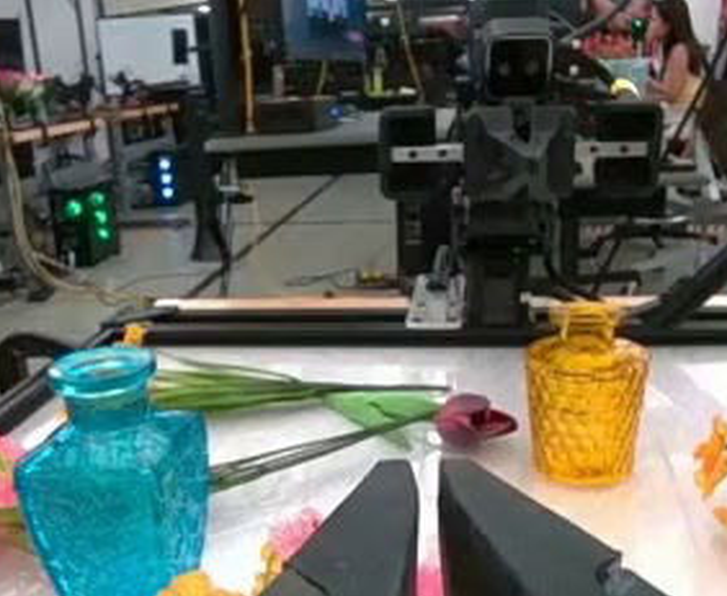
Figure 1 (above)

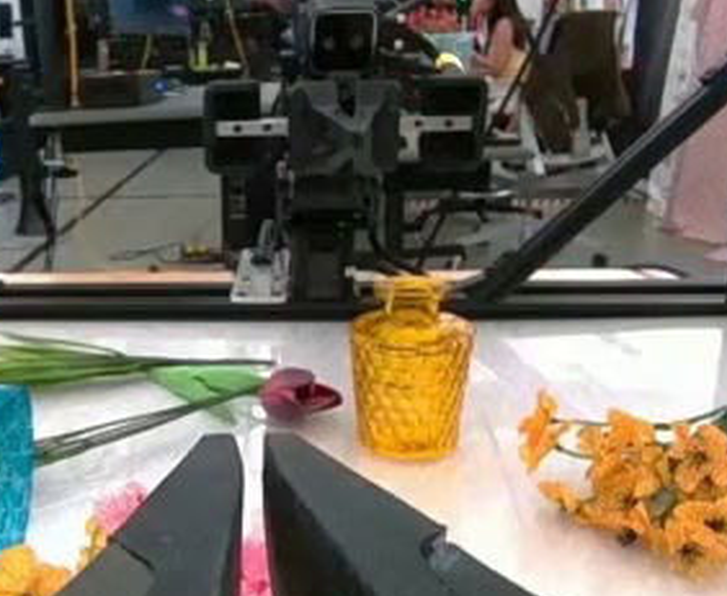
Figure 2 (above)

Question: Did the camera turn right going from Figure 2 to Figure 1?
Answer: no

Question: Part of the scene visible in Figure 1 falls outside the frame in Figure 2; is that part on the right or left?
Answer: left

